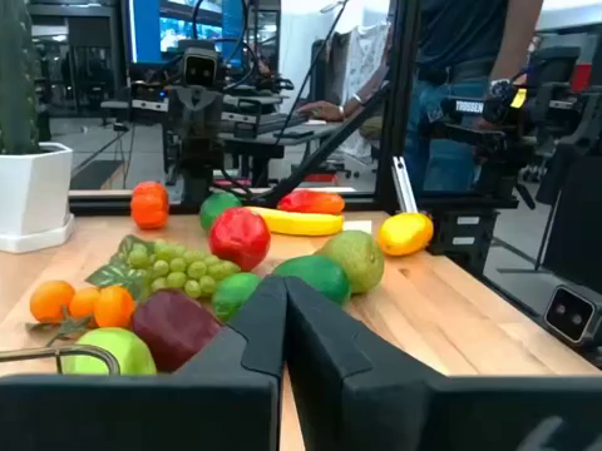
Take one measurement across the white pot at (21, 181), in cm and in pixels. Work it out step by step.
Actual size ≈ 13.6 cm
Opposite edges: (20, 155), (24, 250)
Apparent size = √((24 − 20)² + (250 − 155)²) = 95 px
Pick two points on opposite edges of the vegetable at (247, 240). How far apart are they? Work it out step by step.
Actual size ≈ 7.5 cm
Opposite edges: (215, 223), (267, 251)
Apparent size = √((267 − 215)² + (251 − 223)²) = 59 px
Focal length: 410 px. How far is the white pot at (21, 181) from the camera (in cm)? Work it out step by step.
Depth = focal length × actual size / apparent size = 410 × 13.6 / 95 = 58.7 cm
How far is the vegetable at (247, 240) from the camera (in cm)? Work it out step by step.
Depth = focal length × actual size / apparent size = 410 × 7.5 / 59 = 52.1 cm
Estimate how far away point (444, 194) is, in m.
0.830
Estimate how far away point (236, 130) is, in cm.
128.9
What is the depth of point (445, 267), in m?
0.552
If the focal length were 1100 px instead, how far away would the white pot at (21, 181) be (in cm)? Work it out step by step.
Depth = focal length × actual size / apparent size = 1100 × 13.6 / 95 = 157.5 cm
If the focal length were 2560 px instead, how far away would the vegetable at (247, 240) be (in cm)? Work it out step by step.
Depth = focal length × actual size / apparent size = 2560 × 7.5 / 59 = 325.4 cm
